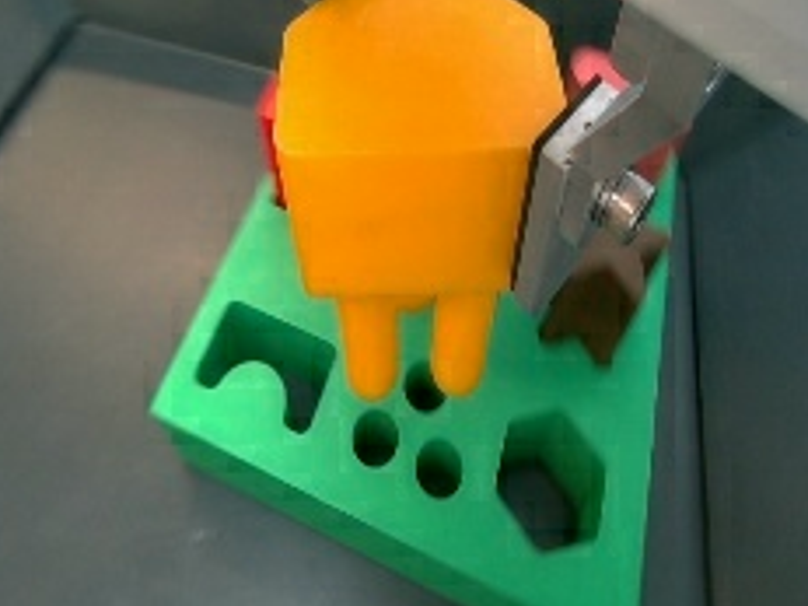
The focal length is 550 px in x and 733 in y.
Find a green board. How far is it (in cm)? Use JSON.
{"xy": [592, 460], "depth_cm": 26.4}
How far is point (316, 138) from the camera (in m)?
0.112
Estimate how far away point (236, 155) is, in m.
0.393
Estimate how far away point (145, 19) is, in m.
0.432
